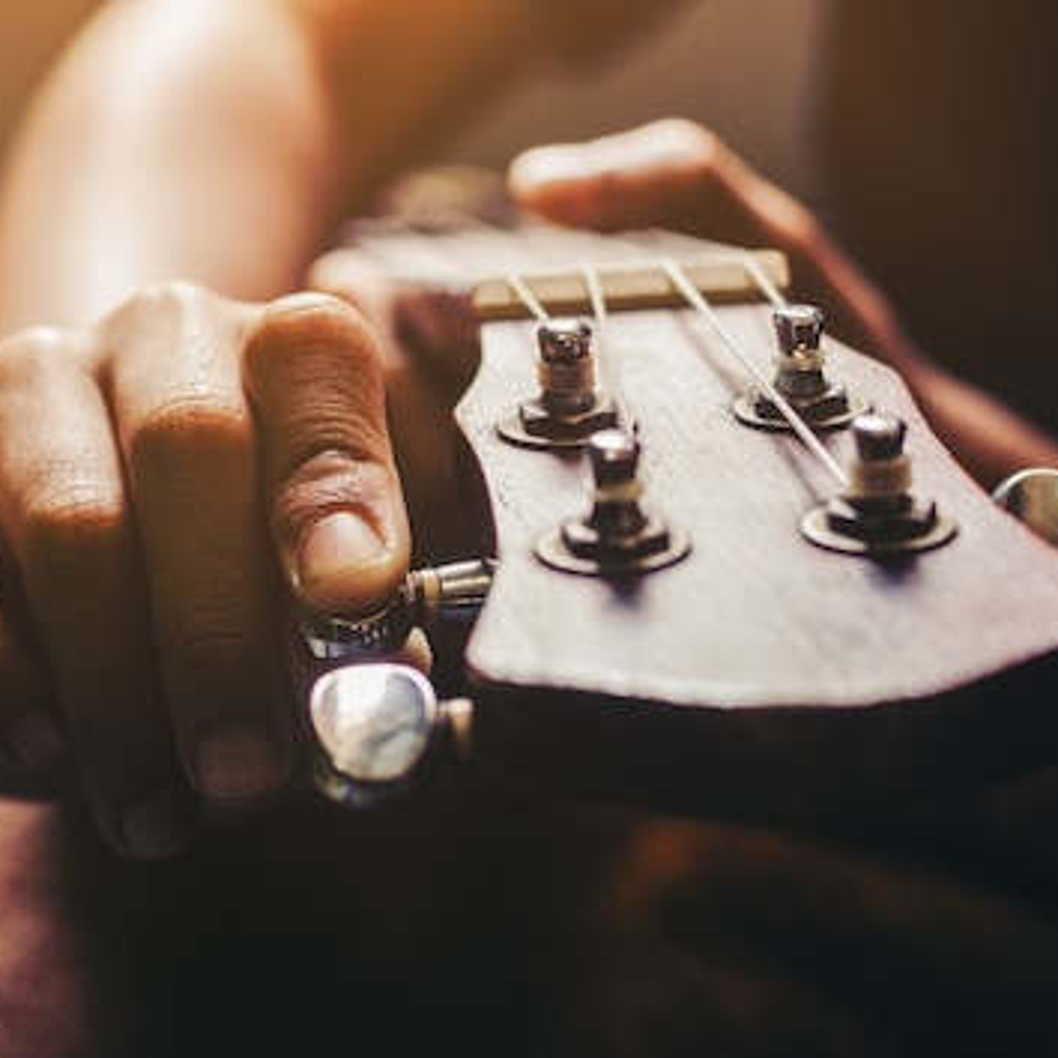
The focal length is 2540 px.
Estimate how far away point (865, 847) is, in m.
0.537
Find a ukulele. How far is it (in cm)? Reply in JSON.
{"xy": [703, 554], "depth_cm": 35.9}
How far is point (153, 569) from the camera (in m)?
0.385
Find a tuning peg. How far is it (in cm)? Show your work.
Position in the image: (404, 611)
Edge pixels: (312, 650), (491, 575)
Size in the image = √((491 - 312)² + (650 - 575)²) = 194 px
Physical size ≈ 2.8 cm
Depth = focal length · physical size / size in the image = 2540 · 2.8 / 194 = 36.7 cm
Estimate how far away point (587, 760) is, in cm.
32.5
